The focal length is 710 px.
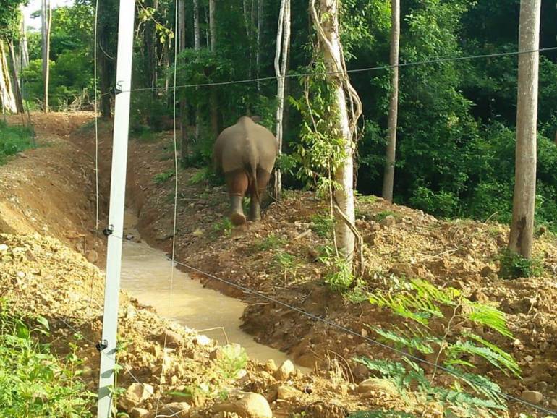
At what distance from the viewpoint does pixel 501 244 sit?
33.2 feet

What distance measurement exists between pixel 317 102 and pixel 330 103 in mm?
154

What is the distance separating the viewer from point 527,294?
293 inches

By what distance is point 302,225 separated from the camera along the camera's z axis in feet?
37.9

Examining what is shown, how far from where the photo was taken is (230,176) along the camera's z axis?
1179cm

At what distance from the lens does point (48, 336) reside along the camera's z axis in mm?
5574

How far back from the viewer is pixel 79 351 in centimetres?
530

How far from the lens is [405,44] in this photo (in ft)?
53.4

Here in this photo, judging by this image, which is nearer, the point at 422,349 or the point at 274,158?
the point at 422,349

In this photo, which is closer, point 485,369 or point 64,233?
point 485,369

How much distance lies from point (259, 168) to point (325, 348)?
5.12 metres

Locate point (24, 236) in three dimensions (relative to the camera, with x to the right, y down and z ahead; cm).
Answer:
(-314, 34, 882)

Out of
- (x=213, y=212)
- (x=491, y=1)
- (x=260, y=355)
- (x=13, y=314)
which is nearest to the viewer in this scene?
(x=13, y=314)

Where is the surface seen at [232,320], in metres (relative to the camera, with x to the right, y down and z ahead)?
(-0.57, 1.38, 8.84)

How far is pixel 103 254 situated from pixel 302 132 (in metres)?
6.06

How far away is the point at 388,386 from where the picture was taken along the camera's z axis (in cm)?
444

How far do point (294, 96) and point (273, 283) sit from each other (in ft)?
20.9

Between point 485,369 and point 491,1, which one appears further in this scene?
point 491,1

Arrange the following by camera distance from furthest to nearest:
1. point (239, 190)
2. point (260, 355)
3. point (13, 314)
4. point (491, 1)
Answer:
point (491, 1), point (239, 190), point (260, 355), point (13, 314)

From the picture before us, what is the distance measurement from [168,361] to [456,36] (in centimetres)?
1616

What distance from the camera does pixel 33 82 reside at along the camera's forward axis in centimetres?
3953

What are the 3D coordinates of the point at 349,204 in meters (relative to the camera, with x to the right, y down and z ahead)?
(0.82, -0.05, 8.27)

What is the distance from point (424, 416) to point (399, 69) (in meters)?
12.9
